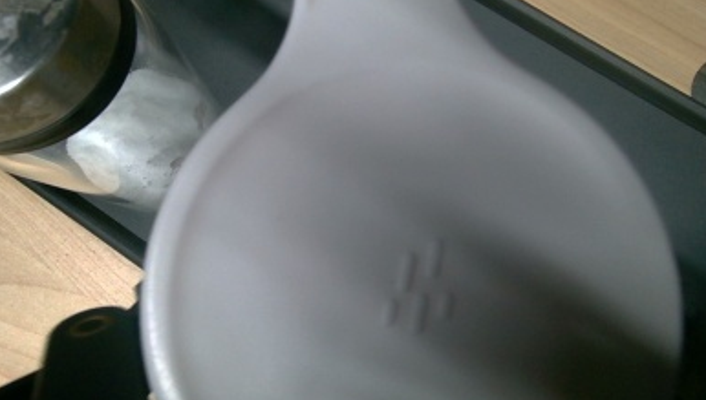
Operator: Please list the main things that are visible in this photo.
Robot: The photo shows a pale grey rounded object with small raised marks, a clear container with a metallic top, a dark tray-like surface, light wood, and a black part at the lower left.
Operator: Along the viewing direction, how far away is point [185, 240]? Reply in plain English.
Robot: Point [185, 240] has a depth from the camera of 63 mm.
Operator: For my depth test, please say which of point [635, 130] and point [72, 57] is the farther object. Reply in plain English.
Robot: Checking point [635, 130] against point [72, 57], the farther from the camera turns out to be point [635, 130].
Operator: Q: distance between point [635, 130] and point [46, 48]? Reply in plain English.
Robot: In the real scene, point [635, 130] and point [46, 48] are separated by 295 mm, point to point.
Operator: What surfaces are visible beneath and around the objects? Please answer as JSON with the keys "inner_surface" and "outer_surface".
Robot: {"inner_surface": "dark grey tray-like surface", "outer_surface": "light wood"}
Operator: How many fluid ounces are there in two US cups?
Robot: There are 16 US fluid ounces in two US cups.
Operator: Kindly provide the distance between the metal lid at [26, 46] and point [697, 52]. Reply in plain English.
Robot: The direct distance between the metal lid at [26, 46] and point [697, 52] works out to 348 mm.
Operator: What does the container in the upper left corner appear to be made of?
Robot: The container appears to have a clear glass or plastic body with a shiny metal top.
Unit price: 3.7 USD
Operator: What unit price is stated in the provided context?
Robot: The stated unit price is 3.7 USD.
